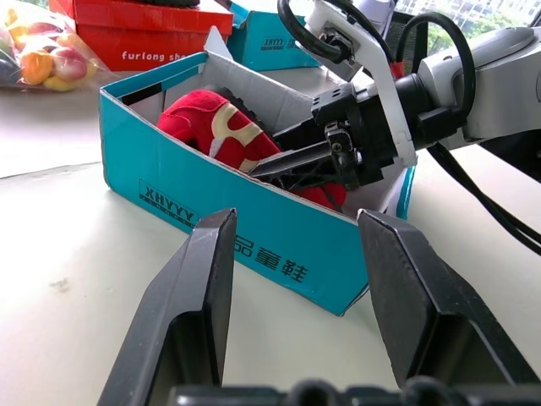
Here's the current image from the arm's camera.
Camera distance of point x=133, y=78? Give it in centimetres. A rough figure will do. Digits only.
22
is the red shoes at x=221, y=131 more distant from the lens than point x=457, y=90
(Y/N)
Y.
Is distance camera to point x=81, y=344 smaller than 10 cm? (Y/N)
N.
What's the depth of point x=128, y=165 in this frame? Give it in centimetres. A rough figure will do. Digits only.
22
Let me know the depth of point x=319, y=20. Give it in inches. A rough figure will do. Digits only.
7
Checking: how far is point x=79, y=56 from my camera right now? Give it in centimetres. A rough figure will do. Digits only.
30
